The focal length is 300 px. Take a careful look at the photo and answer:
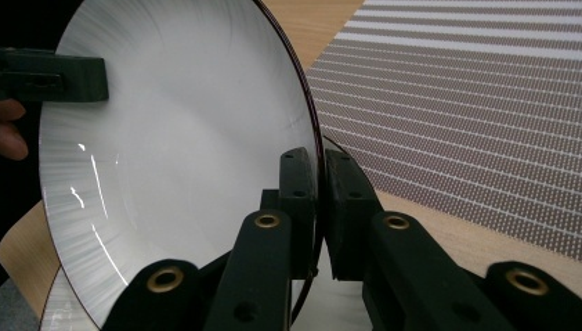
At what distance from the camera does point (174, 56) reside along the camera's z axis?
145mm

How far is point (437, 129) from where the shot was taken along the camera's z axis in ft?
0.67

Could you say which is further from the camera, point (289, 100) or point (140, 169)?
point (140, 169)

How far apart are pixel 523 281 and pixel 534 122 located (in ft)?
0.58

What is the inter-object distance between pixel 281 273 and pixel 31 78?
171 millimetres

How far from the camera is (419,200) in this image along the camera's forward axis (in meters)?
0.18

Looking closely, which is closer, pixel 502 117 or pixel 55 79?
pixel 55 79

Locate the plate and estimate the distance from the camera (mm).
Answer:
(177, 158), 161 mm

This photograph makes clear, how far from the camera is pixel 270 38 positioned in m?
0.10

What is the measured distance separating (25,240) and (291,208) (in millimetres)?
287

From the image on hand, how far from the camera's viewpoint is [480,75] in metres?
0.22

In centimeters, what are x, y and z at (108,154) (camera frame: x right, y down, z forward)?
(-10.7, -0.7, 17.5)

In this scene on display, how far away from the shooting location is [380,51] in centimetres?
27.4

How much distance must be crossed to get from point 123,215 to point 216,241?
7.1 centimetres

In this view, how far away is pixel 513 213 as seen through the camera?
0.16 metres

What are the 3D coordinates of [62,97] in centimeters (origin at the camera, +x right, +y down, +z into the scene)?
(-12.1, -3.6, 15.8)

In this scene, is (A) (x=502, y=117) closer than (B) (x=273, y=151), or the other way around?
(B) (x=273, y=151)

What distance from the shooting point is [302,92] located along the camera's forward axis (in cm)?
9.7
